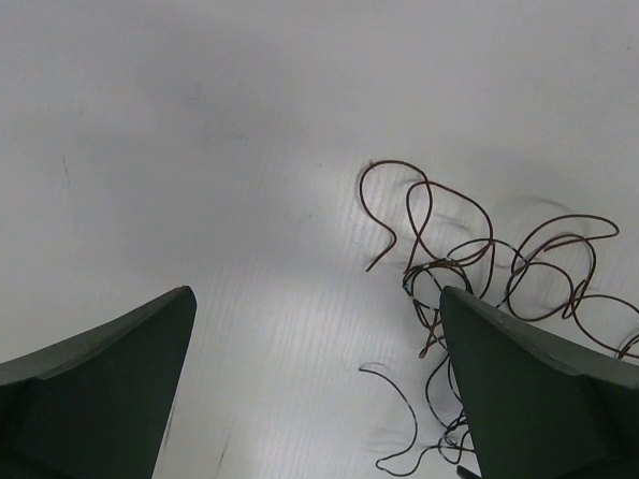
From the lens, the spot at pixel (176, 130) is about 25.0 centimetres away.
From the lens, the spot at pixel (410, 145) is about 26.6 centimetres away.
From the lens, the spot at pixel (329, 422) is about 30.0 centimetres away.
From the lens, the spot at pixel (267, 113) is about 25.4 centimetres away.
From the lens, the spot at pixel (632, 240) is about 29.5 centimetres away.
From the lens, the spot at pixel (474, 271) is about 28.8 centimetres away.
